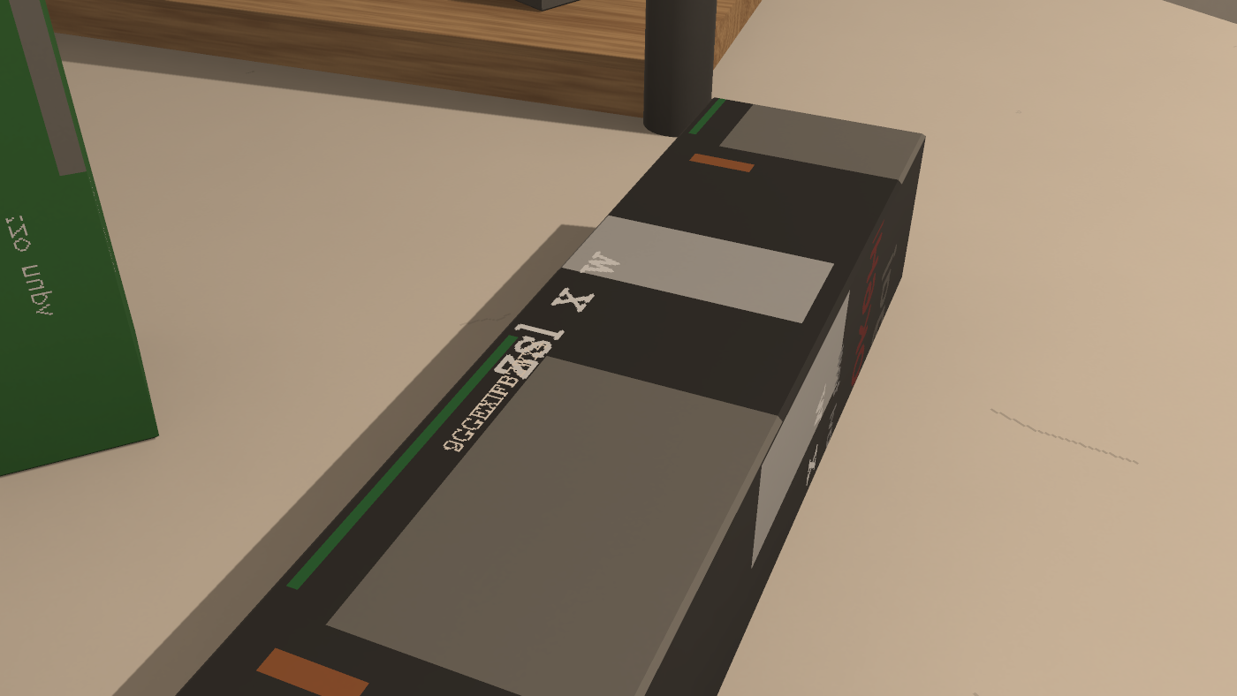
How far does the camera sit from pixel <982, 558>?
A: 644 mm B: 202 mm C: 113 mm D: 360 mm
B
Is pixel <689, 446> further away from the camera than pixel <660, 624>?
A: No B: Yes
B
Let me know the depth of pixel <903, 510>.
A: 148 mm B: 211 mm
B
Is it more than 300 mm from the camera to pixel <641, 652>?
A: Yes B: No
B
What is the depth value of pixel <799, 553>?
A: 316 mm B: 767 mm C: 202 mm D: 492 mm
C
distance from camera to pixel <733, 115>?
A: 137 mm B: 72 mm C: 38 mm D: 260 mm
D
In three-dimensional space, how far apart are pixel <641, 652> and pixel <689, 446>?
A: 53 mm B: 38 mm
B
